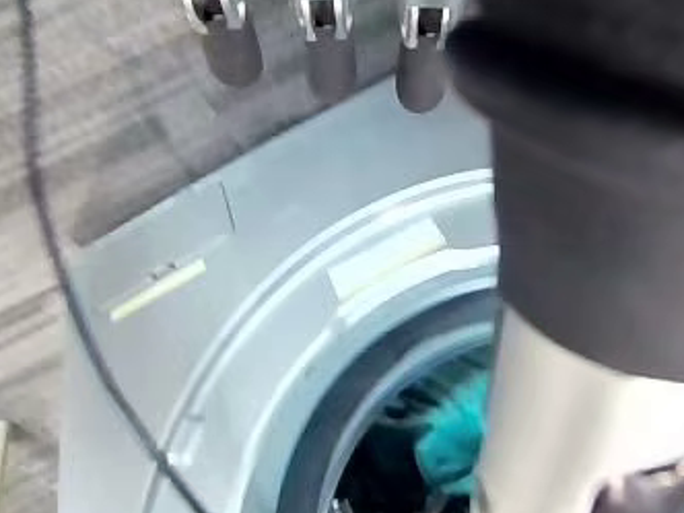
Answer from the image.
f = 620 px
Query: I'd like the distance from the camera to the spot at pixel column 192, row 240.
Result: 58.6 centimeters.
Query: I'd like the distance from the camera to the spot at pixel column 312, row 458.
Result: 41.9 centimeters.
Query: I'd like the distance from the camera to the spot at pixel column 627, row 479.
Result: 10.3 centimeters.
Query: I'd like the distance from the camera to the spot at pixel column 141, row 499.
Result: 44.2 centimeters.
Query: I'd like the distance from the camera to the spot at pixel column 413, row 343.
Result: 44.1 centimeters.
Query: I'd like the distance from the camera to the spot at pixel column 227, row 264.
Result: 54.5 centimeters.
